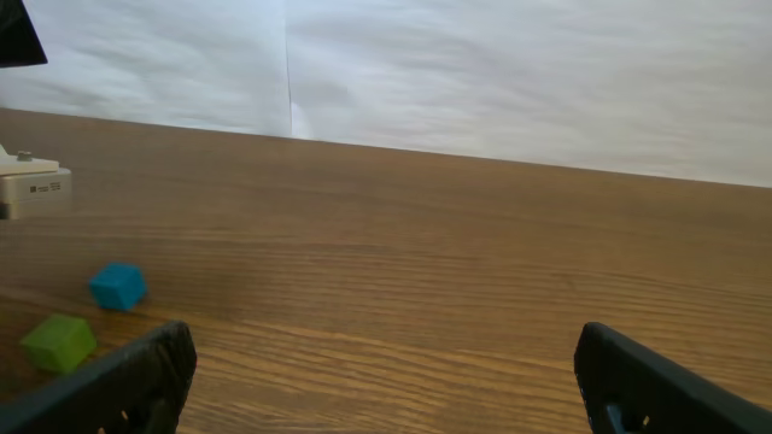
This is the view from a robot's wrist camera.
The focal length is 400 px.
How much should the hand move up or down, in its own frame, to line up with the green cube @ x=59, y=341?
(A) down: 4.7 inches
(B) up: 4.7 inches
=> (A) down: 4.7 inches
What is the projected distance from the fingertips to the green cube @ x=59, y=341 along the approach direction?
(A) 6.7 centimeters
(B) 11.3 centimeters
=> (B) 11.3 centimeters
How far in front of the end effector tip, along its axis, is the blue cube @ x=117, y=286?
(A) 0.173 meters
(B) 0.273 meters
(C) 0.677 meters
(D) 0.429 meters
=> (A) 0.173 meters
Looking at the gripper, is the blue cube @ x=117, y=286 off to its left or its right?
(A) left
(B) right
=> (A) left
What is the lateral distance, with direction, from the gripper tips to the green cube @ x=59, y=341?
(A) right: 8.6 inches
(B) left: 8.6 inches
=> (B) left: 8.6 inches
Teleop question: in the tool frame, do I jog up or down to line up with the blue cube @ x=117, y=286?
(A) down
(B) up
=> (A) down
